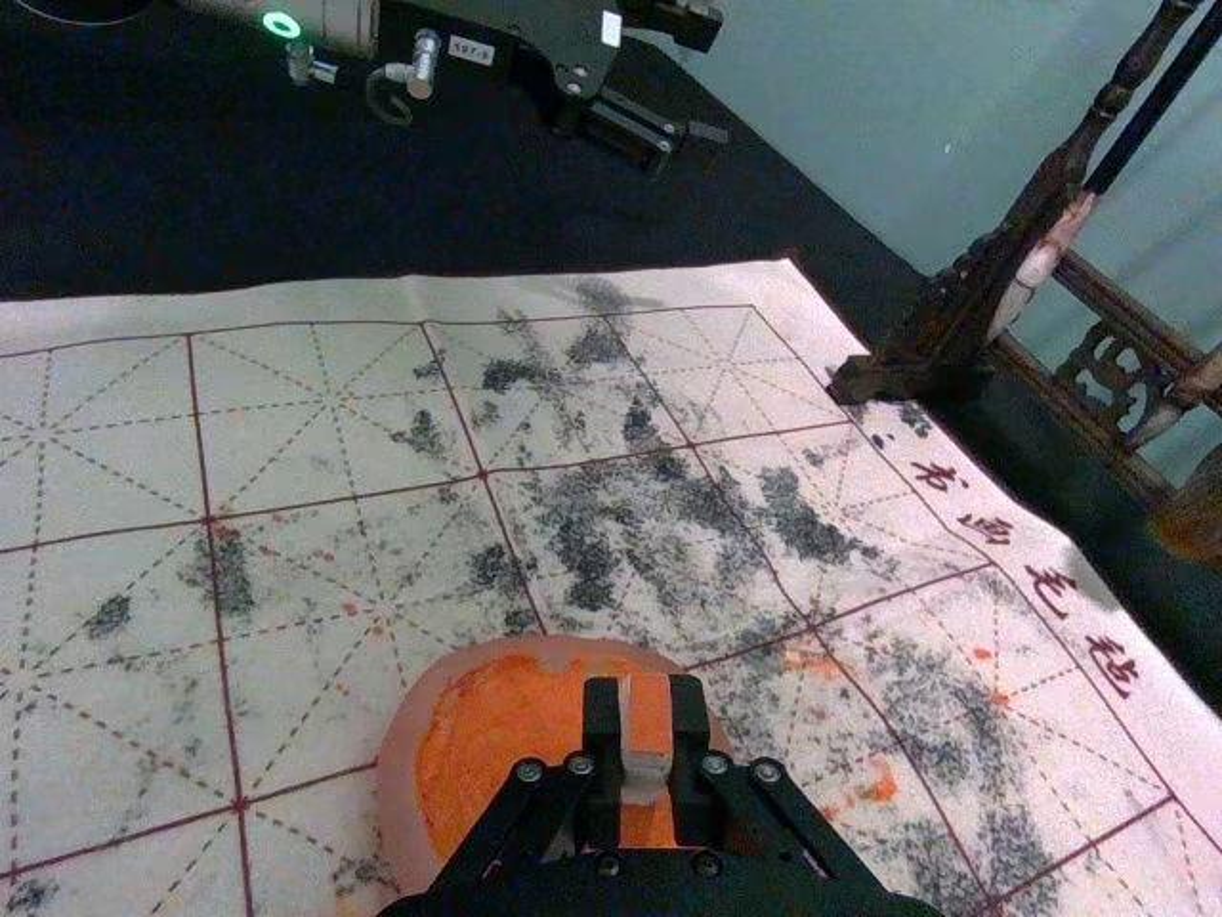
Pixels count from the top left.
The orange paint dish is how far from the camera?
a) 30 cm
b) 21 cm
b) 21 cm
